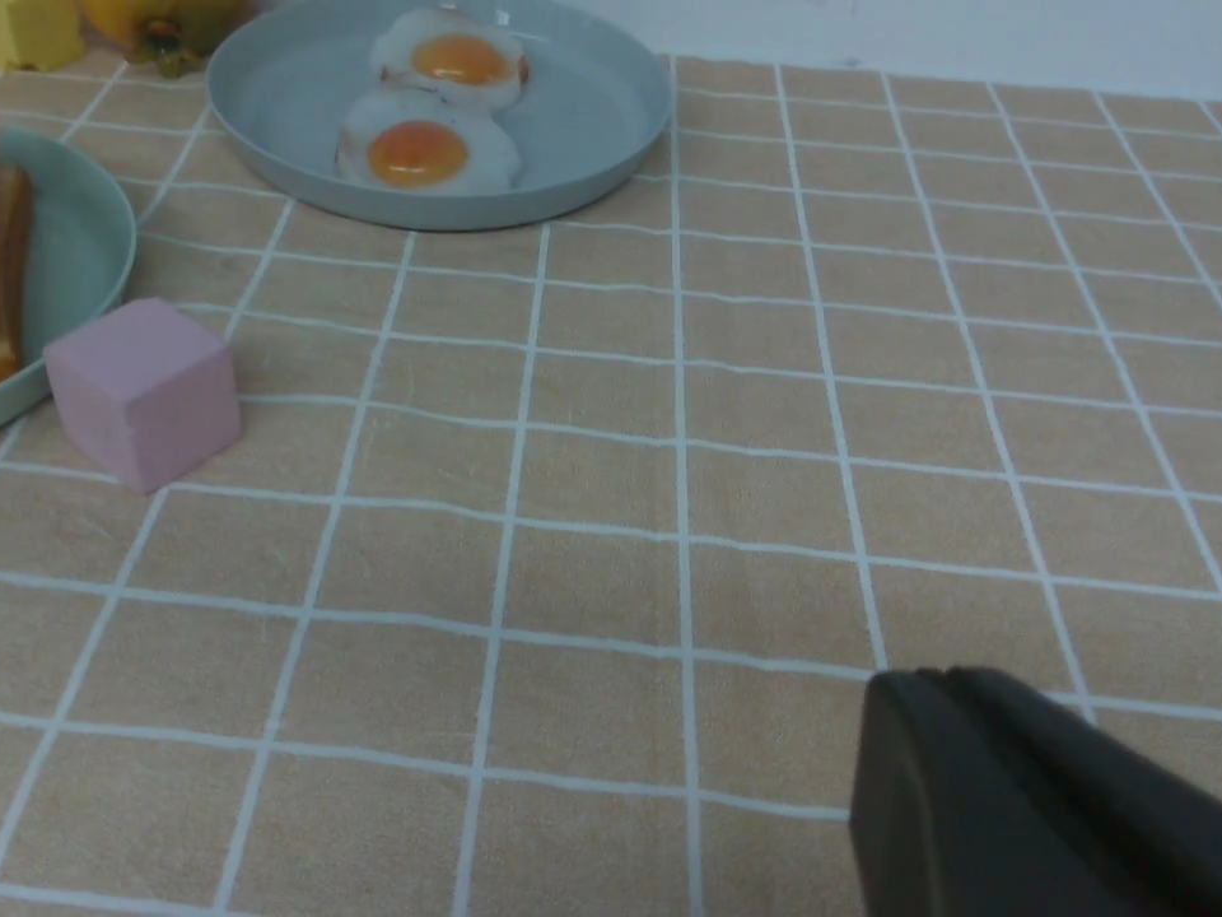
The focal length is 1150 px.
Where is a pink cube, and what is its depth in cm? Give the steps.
Location: (143, 377)
Edges: (68, 435), (230, 350)
Span in pixels = √((230 - 68)² + (435 - 350)²) = 183 px
True span ≈ 5.2 cm
Depth = focal length × true span / span in pixels = 1150 × 5.2 / 183 = 32.7 cm
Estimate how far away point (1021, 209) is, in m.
0.445
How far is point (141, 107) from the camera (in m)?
0.476
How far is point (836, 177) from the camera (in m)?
0.458
